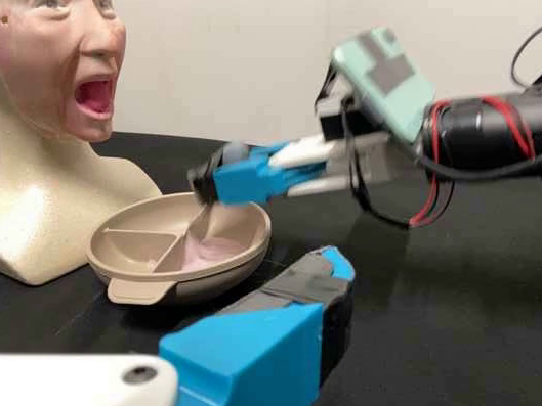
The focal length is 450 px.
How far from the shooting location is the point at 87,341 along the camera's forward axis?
357 millimetres

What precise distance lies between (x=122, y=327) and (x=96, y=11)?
0.27 metres

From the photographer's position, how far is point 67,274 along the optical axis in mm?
446

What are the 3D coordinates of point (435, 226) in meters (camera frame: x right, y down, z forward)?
(0.182, 0.026, 0.496)

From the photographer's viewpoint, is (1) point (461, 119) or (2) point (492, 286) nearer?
(1) point (461, 119)

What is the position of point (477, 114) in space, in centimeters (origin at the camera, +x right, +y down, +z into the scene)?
(13.6, -5.9, 29.8)

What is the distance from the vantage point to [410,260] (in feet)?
1.44

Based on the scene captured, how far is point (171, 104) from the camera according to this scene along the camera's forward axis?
0.82 metres

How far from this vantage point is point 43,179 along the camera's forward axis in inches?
18.06

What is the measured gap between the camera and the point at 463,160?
0.30m

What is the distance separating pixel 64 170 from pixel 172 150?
307mm

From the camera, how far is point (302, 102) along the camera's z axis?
0.72m

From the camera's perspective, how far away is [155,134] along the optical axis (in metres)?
0.86

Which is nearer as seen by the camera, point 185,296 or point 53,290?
point 185,296

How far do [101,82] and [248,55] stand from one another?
36.9 cm

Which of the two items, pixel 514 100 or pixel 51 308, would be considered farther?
pixel 51 308

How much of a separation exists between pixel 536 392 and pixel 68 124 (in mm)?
425

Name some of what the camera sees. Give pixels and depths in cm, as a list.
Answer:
- spoon (198, 224): 45.9 cm
